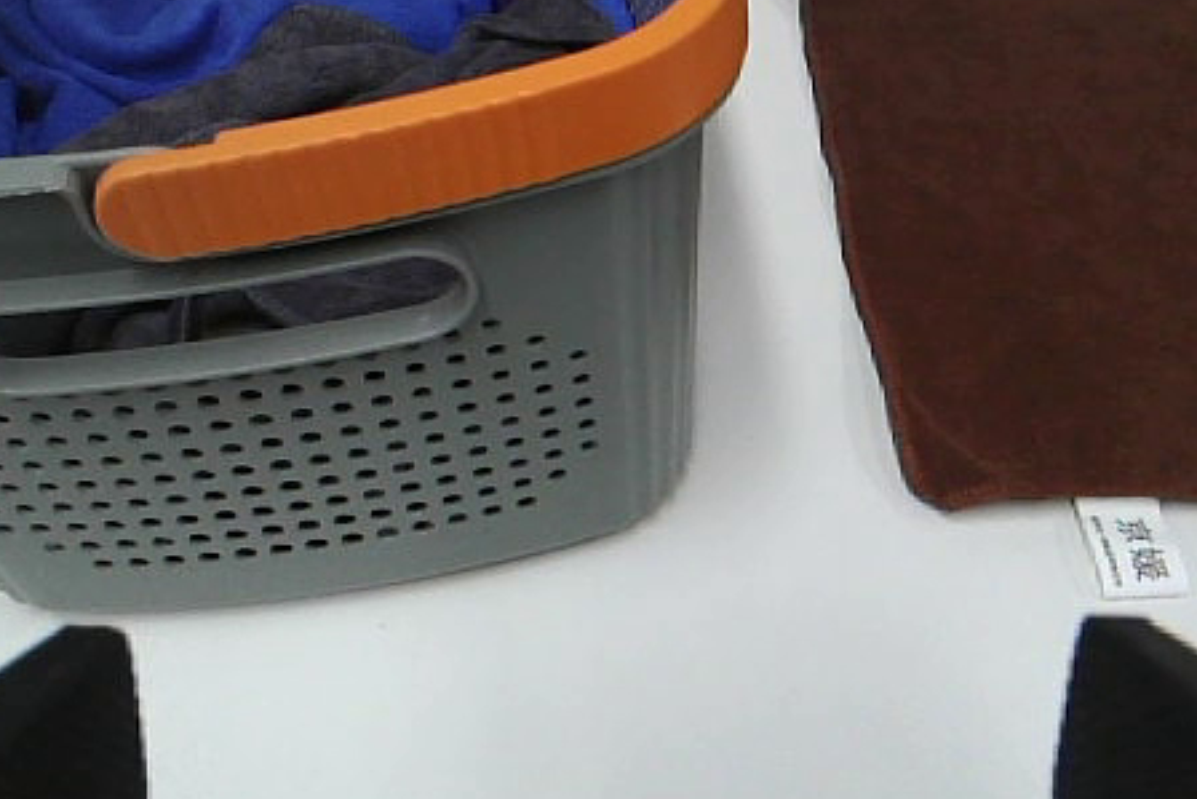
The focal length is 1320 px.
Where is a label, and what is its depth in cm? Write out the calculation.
Location: (1128, 541)
Edges: (1118, 501), (1149, 597)
Size in the image = √((1149 - 1118)² + (597 - 501)²) = 101 px
Physical size ≈ 3.3 cm
Distance from the camera = focal length × physical size / size in the image = 1320 × 3.3 / 101 = 43.1 cm
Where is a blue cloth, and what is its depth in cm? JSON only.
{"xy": [73, 46], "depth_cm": 46.2}
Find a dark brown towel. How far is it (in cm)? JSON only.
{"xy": [1142, 148], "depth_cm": 52.4}
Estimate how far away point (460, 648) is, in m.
0.40
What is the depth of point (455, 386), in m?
0.34
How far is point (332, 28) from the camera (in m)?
0.47
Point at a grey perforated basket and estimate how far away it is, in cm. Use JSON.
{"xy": [487, 420], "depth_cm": 35.4}
